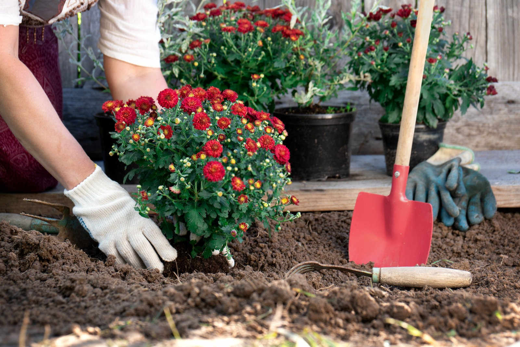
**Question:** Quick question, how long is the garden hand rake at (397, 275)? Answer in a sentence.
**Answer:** That's around 28.9 cm.

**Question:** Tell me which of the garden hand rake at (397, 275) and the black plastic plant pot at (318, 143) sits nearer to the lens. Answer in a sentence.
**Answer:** The garden hand rake is the nearer one.

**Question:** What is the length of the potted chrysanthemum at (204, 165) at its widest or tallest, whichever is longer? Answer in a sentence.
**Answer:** It's 33.0 cm long.

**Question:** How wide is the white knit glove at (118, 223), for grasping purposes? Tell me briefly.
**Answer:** Around 9.7 cm, I'd say.

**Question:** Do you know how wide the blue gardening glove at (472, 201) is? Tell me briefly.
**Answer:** roughly 11.9 cm

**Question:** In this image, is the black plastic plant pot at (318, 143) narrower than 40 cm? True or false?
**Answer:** true

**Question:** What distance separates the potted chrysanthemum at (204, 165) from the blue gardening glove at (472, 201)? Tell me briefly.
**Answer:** About 63.5 cm, straight-line.

